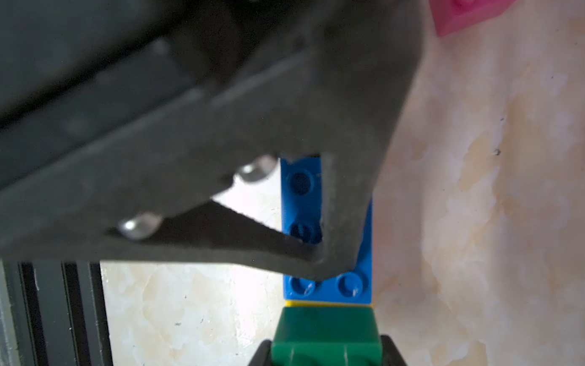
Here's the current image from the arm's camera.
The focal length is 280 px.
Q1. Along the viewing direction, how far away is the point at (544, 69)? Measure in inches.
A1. about 5 inches

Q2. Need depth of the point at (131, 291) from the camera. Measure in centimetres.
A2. about 18 centimetres

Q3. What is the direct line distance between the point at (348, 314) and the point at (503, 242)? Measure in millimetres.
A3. about 103 millimetres

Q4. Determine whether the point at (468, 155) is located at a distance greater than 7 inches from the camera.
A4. no

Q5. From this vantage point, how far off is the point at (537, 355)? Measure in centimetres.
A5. about 13 centimetres

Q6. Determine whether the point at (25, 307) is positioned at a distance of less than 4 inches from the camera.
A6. no

